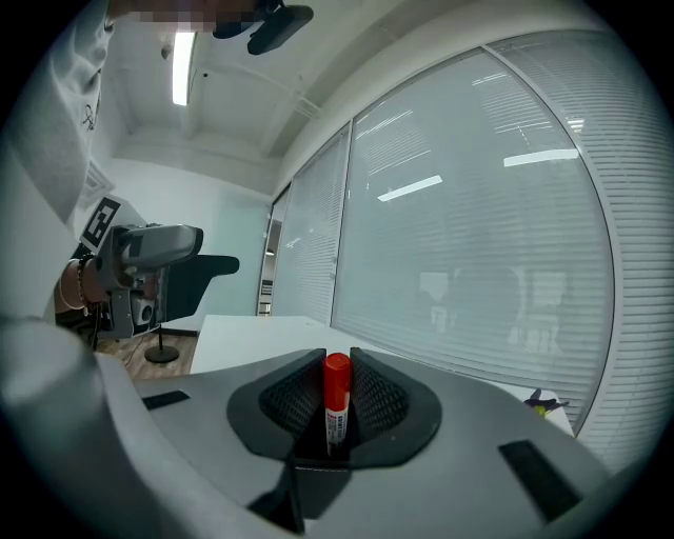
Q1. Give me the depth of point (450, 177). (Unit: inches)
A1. approximately 18 inches

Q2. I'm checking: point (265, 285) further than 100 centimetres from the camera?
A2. yep

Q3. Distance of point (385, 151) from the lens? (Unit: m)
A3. approximately 0.71 metres

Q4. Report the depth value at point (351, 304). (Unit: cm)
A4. approximately 76 centimetres

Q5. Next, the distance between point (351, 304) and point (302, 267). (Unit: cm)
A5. approximately 59 centimetres

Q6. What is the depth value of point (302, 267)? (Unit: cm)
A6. approximately 121 centimetres

